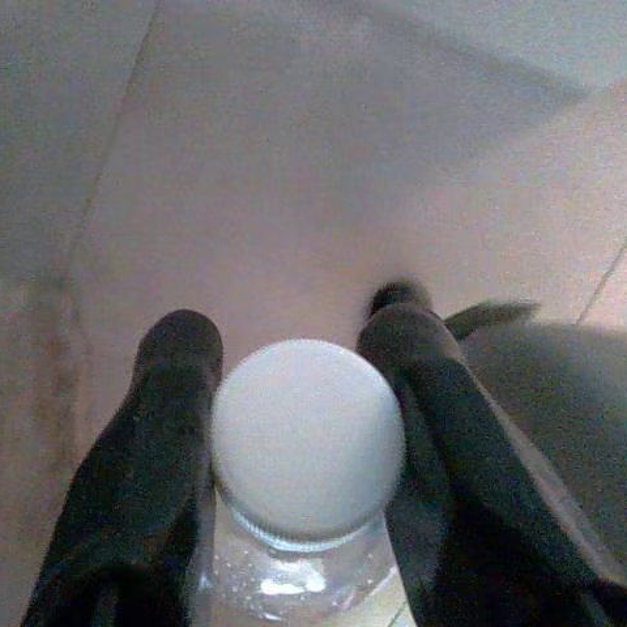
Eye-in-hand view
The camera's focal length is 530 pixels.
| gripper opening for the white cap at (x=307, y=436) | 3 cm |
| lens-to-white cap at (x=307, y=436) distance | 7 cm |
